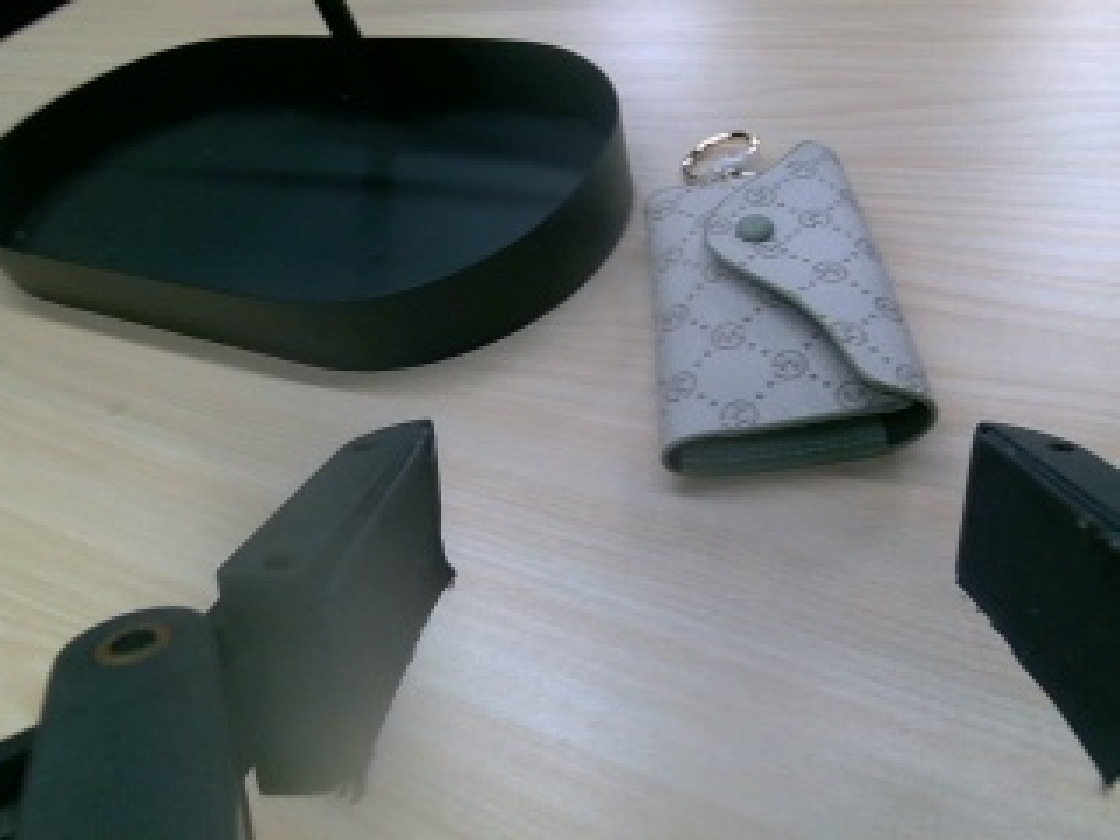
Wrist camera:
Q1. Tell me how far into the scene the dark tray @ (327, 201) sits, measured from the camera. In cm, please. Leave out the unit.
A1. 30.6

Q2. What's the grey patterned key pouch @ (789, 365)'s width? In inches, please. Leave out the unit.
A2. 2.3

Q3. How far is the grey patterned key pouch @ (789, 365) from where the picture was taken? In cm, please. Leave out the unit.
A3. 18.4

